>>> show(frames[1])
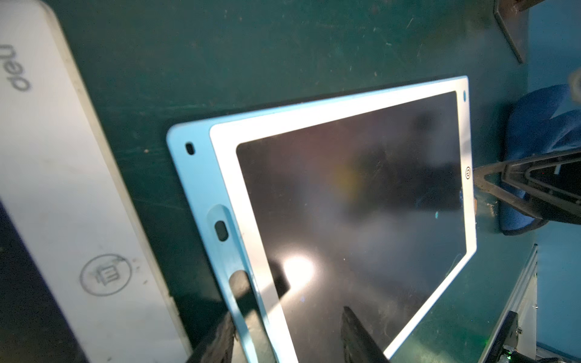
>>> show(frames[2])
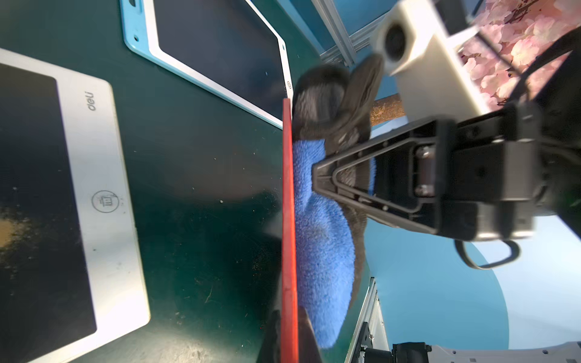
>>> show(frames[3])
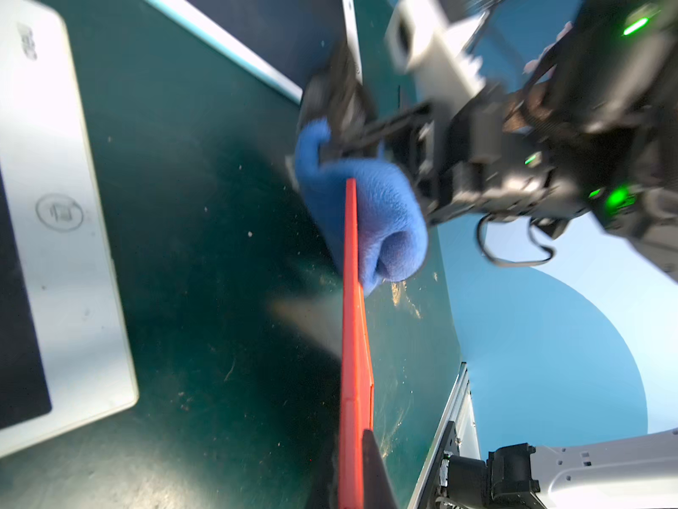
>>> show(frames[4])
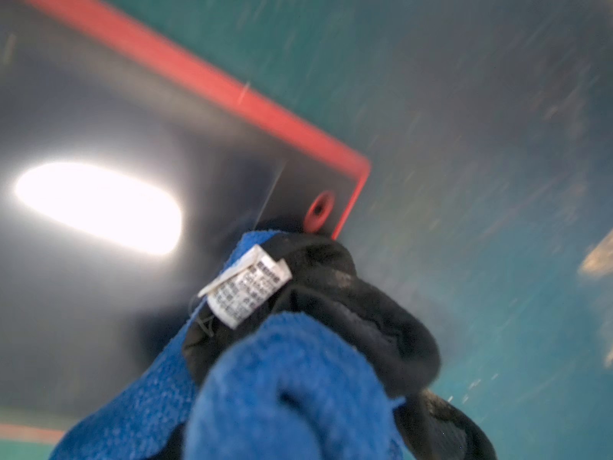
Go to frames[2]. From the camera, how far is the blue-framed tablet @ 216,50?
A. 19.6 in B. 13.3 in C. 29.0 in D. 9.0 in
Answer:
D
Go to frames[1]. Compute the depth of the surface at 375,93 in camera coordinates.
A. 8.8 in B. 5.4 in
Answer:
B
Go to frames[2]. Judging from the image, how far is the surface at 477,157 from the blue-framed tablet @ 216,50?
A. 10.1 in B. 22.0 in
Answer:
A
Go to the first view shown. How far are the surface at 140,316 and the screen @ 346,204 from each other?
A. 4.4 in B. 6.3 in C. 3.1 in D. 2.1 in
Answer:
A
